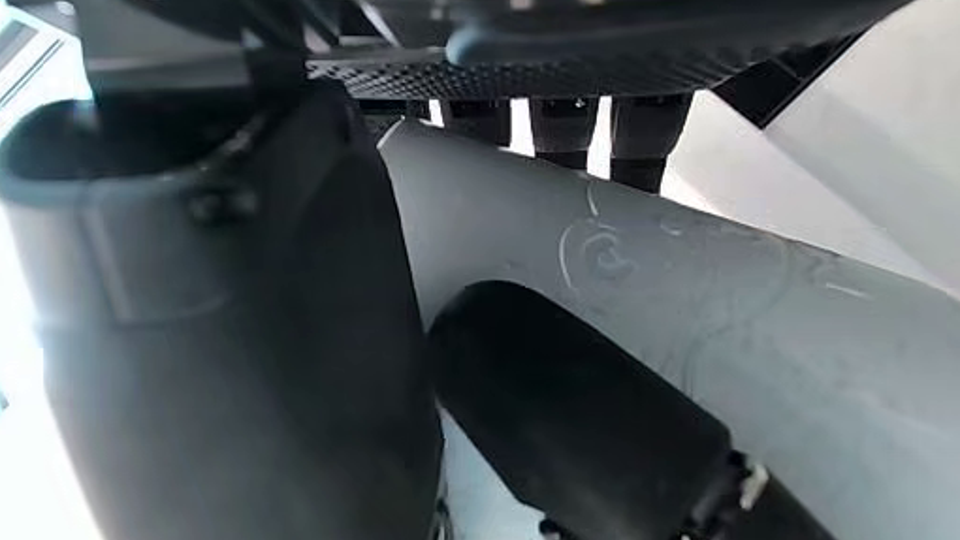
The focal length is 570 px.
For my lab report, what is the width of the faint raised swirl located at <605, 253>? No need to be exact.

11 millimeters

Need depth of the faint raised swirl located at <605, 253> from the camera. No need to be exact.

93 millimeters

